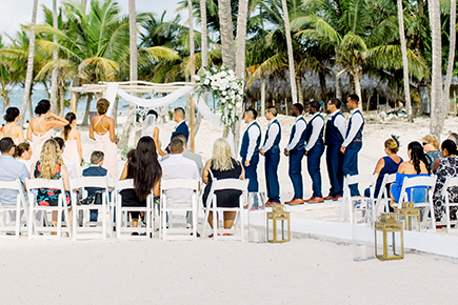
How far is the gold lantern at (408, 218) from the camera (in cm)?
701.6
